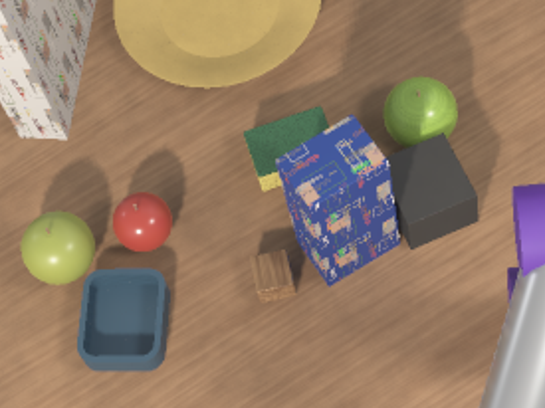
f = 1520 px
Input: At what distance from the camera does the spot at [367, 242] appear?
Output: 1.54 metres
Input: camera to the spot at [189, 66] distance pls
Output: 1.71 metres
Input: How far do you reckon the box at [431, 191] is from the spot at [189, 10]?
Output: 0.39 metres
